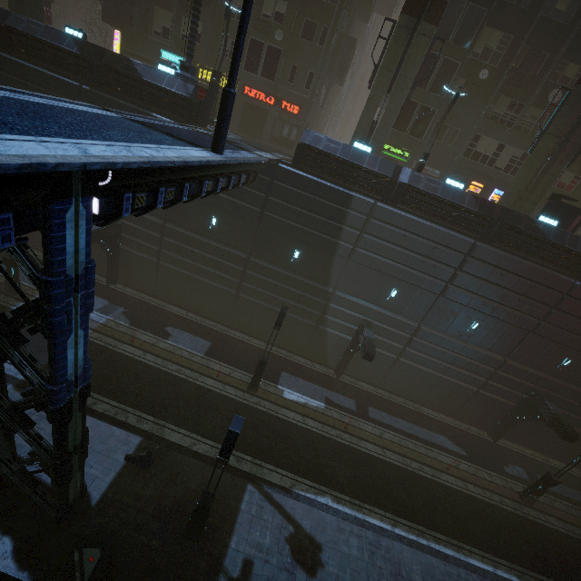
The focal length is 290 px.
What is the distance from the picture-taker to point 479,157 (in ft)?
78.9

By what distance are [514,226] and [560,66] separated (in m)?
15.3

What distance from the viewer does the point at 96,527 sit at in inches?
393

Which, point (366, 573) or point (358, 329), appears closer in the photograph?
point (366, 573)

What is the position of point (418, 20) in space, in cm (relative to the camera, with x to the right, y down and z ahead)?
(722, -1528, 1644)

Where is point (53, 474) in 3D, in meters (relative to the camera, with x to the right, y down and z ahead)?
(-6.81, 5.28, 8.34)

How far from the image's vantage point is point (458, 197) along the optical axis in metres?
16.2

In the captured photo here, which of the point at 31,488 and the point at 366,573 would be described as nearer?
the point at 31,488

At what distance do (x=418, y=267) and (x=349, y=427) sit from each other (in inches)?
410

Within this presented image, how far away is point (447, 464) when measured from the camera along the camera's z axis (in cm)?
1762

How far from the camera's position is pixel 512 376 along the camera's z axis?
1933 centimetres

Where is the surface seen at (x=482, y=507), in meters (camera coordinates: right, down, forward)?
(10.47, 11.85, 15.84)

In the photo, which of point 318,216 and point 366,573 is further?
point 318,216

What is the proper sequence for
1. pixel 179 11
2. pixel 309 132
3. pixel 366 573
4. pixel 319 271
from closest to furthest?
pixel 366 573 → pixel 309 132 → pixel 319 271 → pixel 179 11

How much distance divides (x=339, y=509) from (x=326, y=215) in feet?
48.7

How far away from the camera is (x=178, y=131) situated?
11672 mm

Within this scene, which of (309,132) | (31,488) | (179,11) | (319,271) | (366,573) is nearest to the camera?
(31,488)

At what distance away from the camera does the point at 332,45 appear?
2403 cm

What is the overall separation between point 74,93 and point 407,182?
19559mm

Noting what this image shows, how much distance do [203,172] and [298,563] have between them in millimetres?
14597

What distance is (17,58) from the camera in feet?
55.2

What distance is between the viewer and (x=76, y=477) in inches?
373

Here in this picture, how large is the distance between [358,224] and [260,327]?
994 centimetres
